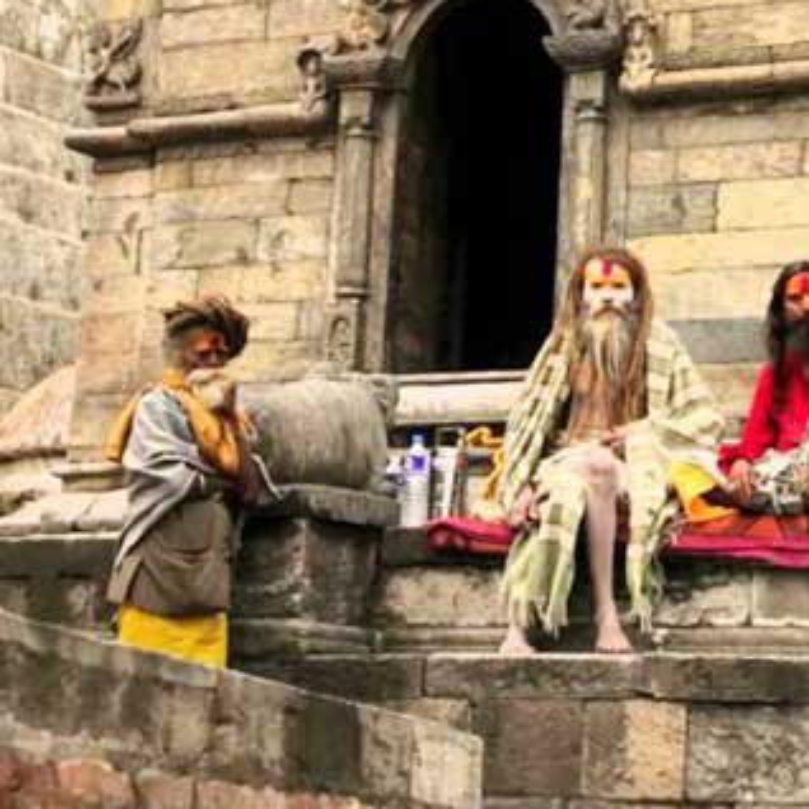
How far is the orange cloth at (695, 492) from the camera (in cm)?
1281.2
